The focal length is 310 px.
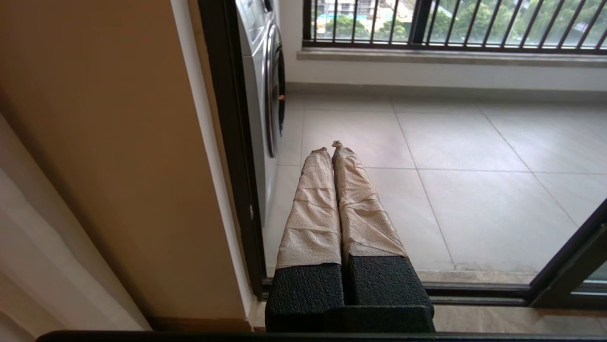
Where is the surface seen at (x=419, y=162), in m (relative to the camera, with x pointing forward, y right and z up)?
(1.683, 0.631, 0.069)

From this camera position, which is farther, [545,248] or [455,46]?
[455,46]

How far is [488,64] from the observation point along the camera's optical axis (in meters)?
2.108

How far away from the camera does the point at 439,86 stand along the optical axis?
224.6cm

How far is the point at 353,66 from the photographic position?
219.3 centimetres

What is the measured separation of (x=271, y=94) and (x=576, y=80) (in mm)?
2296

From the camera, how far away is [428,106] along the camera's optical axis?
6.857 ft

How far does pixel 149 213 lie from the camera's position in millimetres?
687

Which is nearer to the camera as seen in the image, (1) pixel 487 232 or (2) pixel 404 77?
(1) pixel 487 232

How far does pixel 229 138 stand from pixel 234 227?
27.4cm

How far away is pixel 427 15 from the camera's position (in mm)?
2074

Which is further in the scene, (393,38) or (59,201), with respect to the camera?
(393,38)

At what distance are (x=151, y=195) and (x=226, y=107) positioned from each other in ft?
0.825

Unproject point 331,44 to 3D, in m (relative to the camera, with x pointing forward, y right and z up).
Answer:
(2.258, 0.198, 0.955)

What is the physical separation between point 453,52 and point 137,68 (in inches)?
88.13

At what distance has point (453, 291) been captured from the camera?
1045 millimetres

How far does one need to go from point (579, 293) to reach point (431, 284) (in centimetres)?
46.2

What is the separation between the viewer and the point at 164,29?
418mm

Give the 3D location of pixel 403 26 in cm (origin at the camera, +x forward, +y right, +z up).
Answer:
(215.9, 70.0, 104.3)

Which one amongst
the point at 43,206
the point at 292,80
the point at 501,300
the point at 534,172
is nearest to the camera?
the point at 43,206

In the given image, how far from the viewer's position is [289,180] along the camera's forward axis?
1.579 metres

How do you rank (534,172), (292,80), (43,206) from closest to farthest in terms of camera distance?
(43,206)
(534,172)
(292,80)

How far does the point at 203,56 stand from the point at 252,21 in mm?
446
